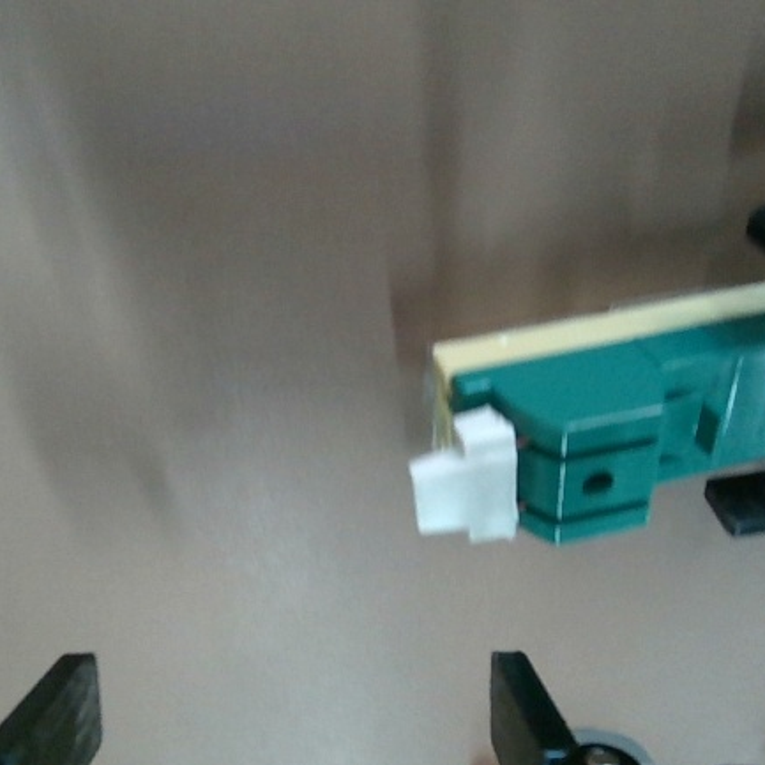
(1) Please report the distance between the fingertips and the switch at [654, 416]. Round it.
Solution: 11 cm
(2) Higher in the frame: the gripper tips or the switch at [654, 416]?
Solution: the switch at [654, 416]
